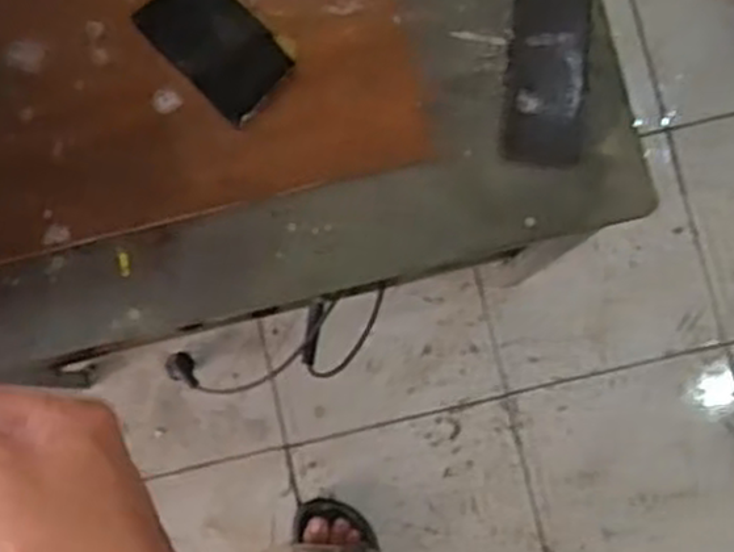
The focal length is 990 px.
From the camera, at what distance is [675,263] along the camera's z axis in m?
1.310

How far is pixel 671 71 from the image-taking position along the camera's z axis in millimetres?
1340

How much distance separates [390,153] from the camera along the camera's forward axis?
2.351ft

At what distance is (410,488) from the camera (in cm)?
128.9

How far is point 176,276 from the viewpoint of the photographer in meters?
0.727

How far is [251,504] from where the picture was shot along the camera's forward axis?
1288mm

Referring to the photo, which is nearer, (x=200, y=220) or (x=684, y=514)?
(x=200, y=220)

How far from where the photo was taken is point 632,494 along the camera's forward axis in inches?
50.30

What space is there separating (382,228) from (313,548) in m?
0.656

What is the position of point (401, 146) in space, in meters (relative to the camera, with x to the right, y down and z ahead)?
(0.025, -0.094, 0.716)

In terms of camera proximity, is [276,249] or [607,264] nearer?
[276,249]

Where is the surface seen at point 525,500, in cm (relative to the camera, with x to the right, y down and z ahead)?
(20.6, 29.0, 128.6)

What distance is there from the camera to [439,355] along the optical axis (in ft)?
4.288

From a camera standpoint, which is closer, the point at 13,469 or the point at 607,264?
the point at 13,469

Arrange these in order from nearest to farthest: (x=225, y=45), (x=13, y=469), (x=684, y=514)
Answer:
1. (x=13, y=469)
2. (x=225, y=45)
3. (x=684, y=514)

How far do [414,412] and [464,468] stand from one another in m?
0.098

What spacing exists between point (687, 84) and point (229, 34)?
81.3 centimetres

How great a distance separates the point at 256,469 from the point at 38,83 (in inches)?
27.38

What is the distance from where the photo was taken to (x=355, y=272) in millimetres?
733

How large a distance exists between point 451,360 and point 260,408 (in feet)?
0.848

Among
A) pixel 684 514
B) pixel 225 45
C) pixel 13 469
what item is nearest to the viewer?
pixel 13 469

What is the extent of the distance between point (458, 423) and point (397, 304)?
17.5cm

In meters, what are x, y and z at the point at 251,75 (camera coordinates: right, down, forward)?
(-0.085, -0.147, 0.722)
